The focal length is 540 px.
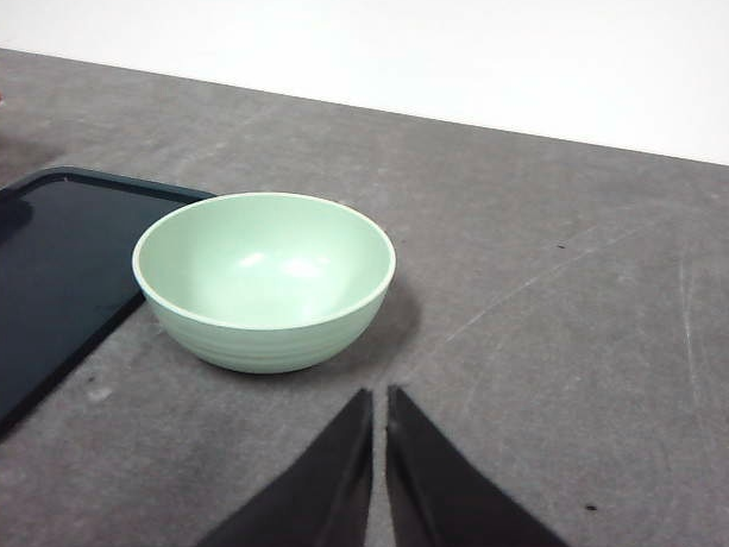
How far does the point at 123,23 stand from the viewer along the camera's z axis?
727mm

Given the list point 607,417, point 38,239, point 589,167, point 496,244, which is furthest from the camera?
point 589,167

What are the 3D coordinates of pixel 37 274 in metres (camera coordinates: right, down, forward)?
(-0.203, 0.000, 0.342)

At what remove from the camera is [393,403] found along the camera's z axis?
0.12 meters

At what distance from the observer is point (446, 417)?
0.28 m

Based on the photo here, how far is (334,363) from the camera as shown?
30.4 cm

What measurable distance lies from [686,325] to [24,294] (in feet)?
1.39

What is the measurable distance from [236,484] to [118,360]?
104 mm

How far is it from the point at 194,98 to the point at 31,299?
1.391 ft

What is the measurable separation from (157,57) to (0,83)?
0.19 metres

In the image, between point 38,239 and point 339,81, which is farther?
point 339,81

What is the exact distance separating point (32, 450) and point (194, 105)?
50.1 cm

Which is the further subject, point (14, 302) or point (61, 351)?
point (14, 302)

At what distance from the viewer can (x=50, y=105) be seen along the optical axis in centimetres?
60.5

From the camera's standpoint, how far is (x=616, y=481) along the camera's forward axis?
0.826ft

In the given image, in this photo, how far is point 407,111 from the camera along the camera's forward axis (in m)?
0.71

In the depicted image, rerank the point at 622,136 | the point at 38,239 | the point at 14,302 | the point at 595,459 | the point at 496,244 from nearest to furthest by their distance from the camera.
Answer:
the point at 595,459 < the point at 14,302 < the point at 38,239 < the point at 496,244 < the point at 622,136

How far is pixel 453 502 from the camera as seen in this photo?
7.6 centimetres

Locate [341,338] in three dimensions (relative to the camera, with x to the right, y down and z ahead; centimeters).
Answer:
(-1.1, 3.2, 26.8)

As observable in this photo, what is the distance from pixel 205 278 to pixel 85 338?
0.241 feet

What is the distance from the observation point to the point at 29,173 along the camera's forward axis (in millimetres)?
463

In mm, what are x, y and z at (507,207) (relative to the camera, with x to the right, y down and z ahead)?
(133, -61, 497)
